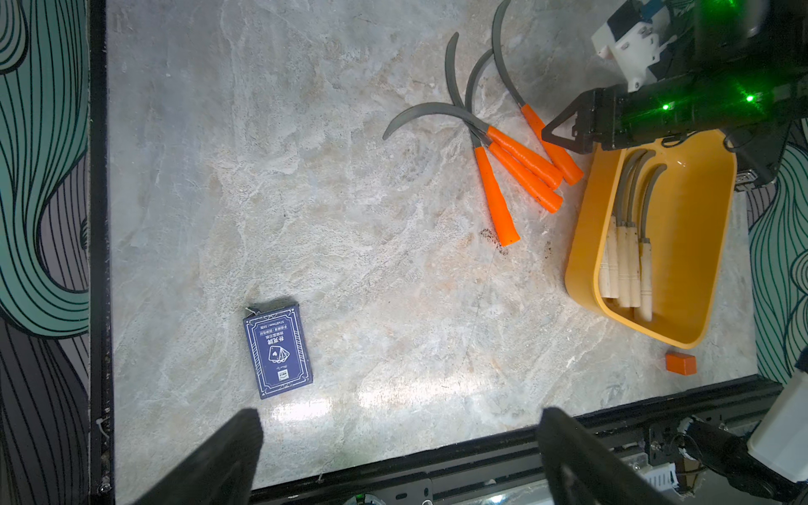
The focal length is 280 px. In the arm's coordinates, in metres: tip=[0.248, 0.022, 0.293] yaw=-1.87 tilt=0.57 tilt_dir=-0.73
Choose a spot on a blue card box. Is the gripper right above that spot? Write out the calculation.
Blue card box: pixel (277, 349)
Where the gripper would land: (342, 309)
Error right in the picture ~ -0.077 m
Error up in the picture ~ -0.038 m
Picture right, in the arm's axes = (cos(yaw), sin(yaw)) = (cos(-1.87), sin(-1.87)) = (-0.295, -0.956)
Picture up, in the arm's axes = (-sin(yaw), cos(yaw)) = (0.956, -0.295)
Move = error right * picture right + error up * picture up = -0.077 * (-0.295, -0.956) + (-0.038) * (0.956, -0.295) = (-0.014, 0.085) m
Target = tip + move = (0.248, 0.022) + (-0.014, 0.085) = (0.234, 0.107) m
Length of the move = sqrt((-0.014)**2 + 0.085**2) = 0.086 m
Lined up (within 0.02 m)? 0.086 >= 0.02, so no
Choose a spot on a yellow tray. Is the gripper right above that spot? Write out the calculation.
Yellow tray: pixel (578, 262)
Where the gripper would land: (342, 309)
Error right in the picture ~ 0.354 m
Error up in the picture ~ 0.057 m
Picture right, in the arm's axes = (cos(yaw), sin(yaw)) = (cos(-1.87), sin(-1.87)) = (-0.295, -0.956)
Picture up, in the arm's axes = (-sin(yaw), cos(yaw)) = (0.956, -0.295)
Move = error right * picture right + error up * picture up = 0.354 * (-0.295, -0.956) + 0.057 * (0.956, -0.295) = (-0.050, -0.355) m
Target = tip + move = (0.248, 0.022) + (-0.050, -0.355) = (0.198, -0.333) m
Length of the move = sqrt((-0.050)**2 + (-0.355)**2) = 0.359 m
Lined up (within 0.02 m)? 0.359 >= 0.02, so no
